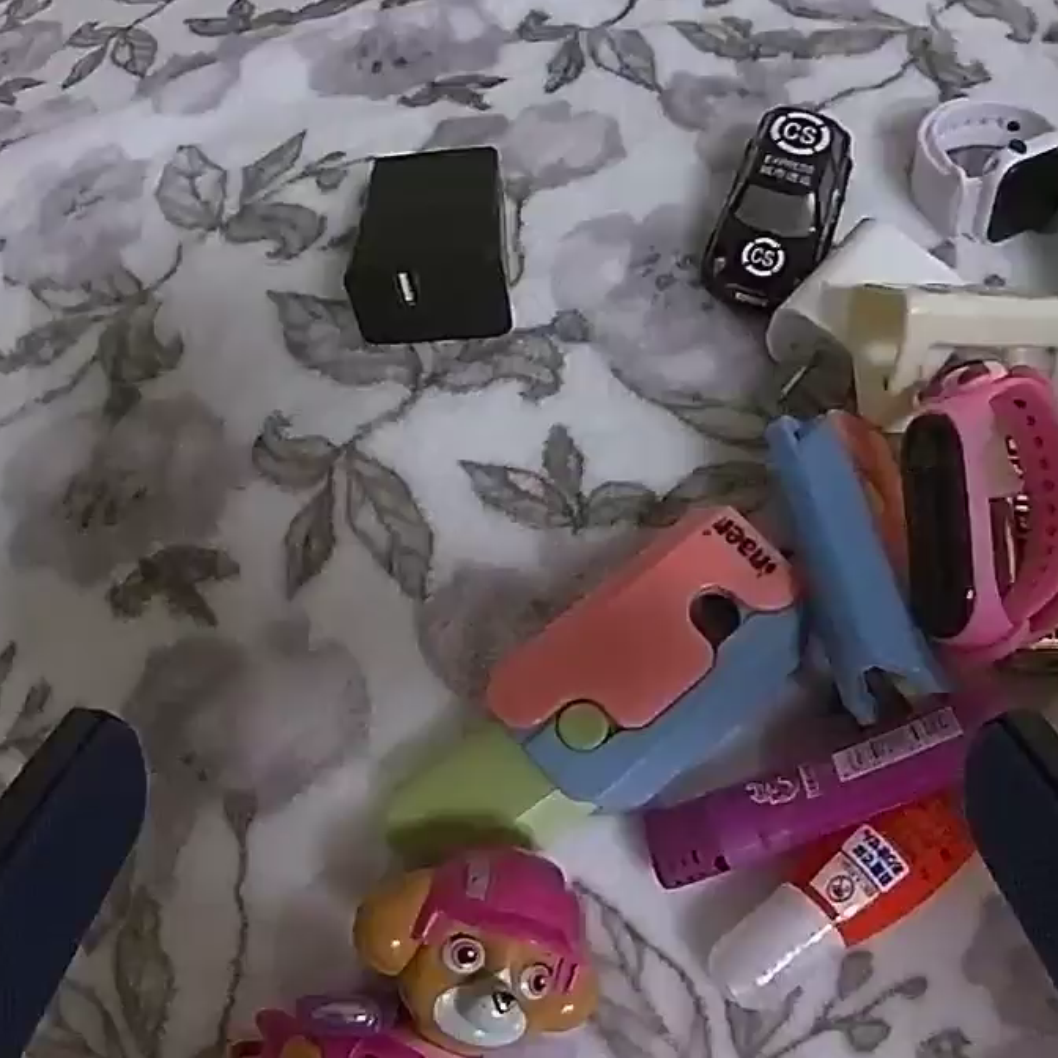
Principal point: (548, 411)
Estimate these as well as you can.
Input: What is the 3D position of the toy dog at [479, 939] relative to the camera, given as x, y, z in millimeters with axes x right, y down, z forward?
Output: (-13, 90, 159)
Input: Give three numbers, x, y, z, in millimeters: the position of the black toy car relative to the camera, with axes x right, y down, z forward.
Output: (69, -76, 260)
